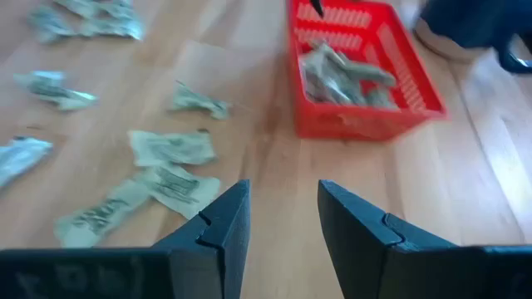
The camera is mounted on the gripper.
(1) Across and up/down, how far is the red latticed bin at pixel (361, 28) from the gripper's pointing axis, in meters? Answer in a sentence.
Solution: The in-plane displacement from the gripper axis to the red latticed bin at pixel (361, 28) amounts to 0.094 meters right and 0.075 meters up.
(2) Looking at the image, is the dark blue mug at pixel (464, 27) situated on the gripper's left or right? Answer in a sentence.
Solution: With the gripper as reference, the dark blue mug at pixel (464, 27) sits to the right.
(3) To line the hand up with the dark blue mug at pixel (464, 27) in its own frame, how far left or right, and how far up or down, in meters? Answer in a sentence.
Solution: To line the gripper up with the dark blue mug at pixel (464, 27) in its own frame, it should move 0.216 meters right and 0.077 meters up.
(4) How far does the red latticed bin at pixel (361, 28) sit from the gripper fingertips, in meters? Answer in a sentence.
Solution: The straight-line distance between the gripper tips and the red latticed bin at pixel (361, 28) is 0.252 meters.
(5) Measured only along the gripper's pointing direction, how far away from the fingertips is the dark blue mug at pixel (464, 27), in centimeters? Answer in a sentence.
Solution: Projected onto the approach axis, the distance from the fingertips to the dark blue mug at pixel (464, 27) comes to 23.8 centimeters.
